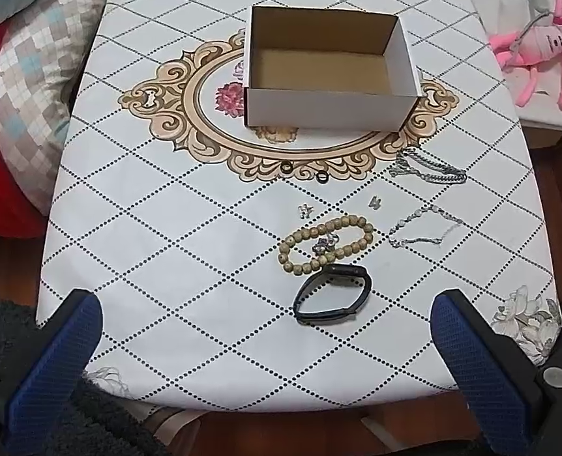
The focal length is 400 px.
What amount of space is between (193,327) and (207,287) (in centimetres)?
4.1

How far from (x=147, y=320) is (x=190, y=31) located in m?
0.351

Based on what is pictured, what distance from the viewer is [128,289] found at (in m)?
0.362

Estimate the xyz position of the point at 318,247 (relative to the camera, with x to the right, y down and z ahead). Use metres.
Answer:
(0.036, 0.019, 0.383)

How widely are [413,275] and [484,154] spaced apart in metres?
0.180

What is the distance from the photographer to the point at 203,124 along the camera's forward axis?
0.417m

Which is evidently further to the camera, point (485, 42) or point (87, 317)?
point (485, 42)

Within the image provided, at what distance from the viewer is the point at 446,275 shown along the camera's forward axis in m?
0.388

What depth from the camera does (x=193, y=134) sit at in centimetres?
41.3

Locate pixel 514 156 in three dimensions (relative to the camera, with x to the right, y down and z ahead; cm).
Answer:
(29.2, -8.1, 43.3)

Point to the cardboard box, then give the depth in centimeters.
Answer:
(326, 72), 44.5 centimeters

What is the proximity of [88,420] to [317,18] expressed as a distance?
1.514 ft

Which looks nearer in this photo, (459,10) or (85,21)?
(85,21)

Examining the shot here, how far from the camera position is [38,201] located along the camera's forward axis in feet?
1.576

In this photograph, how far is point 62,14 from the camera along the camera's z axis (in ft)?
1.427

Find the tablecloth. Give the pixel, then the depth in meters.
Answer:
(195, 241), 0.381 meters

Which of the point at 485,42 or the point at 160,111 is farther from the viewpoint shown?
the point at 485,42

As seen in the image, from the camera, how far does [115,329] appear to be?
351 millimetres

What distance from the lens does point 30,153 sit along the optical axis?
0.416m
